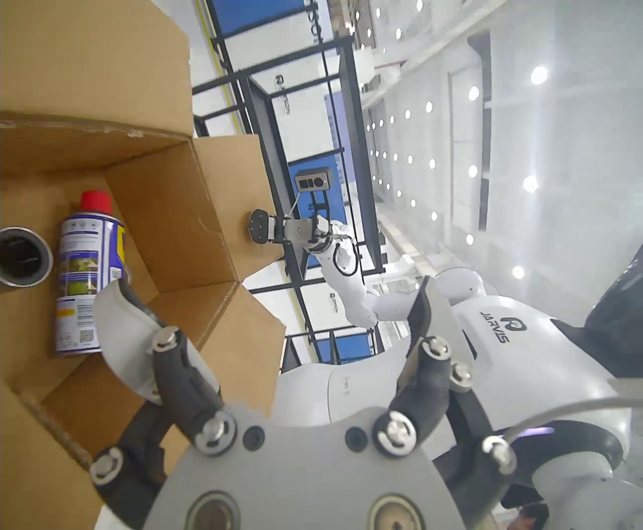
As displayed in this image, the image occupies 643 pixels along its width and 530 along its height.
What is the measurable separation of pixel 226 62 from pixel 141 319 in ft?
11.076

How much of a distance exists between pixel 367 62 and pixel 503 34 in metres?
2.418

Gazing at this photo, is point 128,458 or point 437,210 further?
point 437,210

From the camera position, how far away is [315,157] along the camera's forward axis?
2823 millimetres

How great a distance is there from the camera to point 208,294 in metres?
0.389

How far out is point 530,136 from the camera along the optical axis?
3774mm

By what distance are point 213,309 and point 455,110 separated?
6614 mm

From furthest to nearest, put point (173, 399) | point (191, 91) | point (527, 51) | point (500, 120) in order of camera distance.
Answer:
1. point (500, 120)
2. point (527, 51)
3. point (191, 91)
4. point (173, 399)

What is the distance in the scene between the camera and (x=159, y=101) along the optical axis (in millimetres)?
250

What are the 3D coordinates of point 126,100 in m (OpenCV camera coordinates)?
(-0.164, -0.154, 0.205)

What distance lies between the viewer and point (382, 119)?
646.8 cm

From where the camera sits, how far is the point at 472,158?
4.911 meters

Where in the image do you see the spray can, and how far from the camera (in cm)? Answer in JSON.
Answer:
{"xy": [89, 271], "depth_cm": 25.1}

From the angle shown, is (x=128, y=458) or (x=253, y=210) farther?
(x=253, y=210)

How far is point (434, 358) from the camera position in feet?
0.239

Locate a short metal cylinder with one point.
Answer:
(22,255)

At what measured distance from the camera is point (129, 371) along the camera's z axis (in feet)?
0.242

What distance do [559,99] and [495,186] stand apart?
1711 millimetres

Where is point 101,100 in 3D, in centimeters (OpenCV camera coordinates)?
(-16.5, -13.5, 17.8)
